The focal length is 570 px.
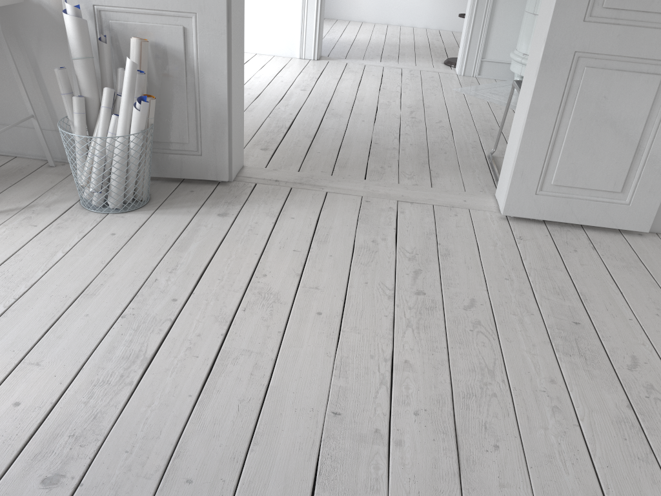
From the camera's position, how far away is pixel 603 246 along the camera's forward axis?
2.52 meters

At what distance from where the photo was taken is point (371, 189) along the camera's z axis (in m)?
2.85

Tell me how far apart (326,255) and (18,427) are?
1.21m

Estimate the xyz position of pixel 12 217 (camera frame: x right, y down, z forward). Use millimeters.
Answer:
(-1288, -114, 2320)

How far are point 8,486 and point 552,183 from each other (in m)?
2.29

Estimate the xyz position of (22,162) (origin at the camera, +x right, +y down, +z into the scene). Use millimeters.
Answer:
(-1512, -411, 2814)

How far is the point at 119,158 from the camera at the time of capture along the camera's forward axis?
2352 millimetres

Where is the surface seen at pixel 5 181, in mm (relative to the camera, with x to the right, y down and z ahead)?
(-1485, -296, 2616)

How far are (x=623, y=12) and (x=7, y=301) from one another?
2.45 metres

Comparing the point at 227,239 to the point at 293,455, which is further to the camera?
the point at 227,239

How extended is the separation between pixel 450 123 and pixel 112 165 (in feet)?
8.10

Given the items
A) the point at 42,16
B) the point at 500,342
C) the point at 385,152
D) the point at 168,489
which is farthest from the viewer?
the point at 385,152

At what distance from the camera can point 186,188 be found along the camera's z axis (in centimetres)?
271

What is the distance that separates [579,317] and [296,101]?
2.73m

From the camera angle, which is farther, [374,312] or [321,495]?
[374,312]

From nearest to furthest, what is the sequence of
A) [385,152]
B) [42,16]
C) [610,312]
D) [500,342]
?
[500,342] → [610,312] → [42,16] → [385,152]

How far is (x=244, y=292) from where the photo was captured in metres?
2.00

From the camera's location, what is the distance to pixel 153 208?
2.50 metres

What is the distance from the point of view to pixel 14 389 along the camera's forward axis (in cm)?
152

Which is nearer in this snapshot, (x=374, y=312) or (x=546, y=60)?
(x=374, y=312)

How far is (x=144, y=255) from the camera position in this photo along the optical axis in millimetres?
2155

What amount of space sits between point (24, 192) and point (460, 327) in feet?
6.43

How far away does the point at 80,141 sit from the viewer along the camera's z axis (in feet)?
7.82
